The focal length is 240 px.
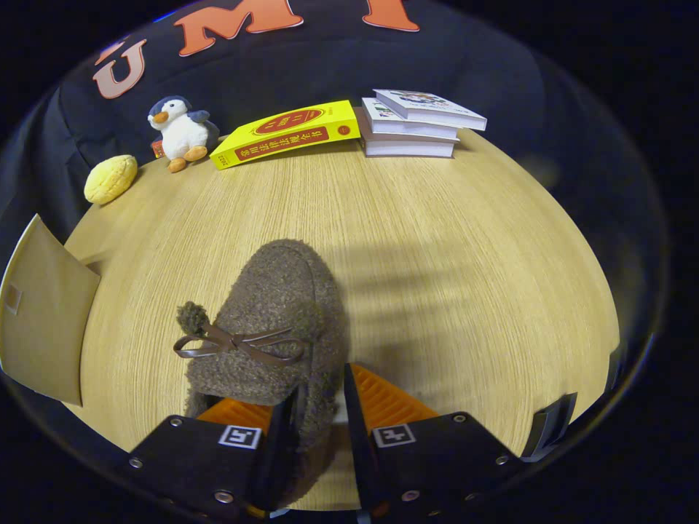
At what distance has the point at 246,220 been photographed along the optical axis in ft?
0.894

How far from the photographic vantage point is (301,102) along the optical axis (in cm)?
51.8

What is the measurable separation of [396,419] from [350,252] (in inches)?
7.10

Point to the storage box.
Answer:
[44,312]

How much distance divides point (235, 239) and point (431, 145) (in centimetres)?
35.2

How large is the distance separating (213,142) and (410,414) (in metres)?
0.634

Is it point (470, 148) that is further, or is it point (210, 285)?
point (470, 148)

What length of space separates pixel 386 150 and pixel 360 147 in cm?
5.5

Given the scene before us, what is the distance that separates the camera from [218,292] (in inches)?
8.35

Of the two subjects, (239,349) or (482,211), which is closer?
(239,349)

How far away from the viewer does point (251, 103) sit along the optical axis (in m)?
0.507

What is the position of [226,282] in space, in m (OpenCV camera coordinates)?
(-0.125, 0.024, 0.219)

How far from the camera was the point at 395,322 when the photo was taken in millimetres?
193

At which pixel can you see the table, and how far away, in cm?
(440, 276), 21.7 cm

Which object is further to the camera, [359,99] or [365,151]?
[359,99]

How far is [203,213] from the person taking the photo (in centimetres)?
29.0

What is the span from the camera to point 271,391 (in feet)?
0.311

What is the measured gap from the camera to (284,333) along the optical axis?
0.124 meters

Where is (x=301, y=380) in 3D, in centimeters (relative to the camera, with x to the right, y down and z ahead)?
(-2.3, 7.1, 10.9)
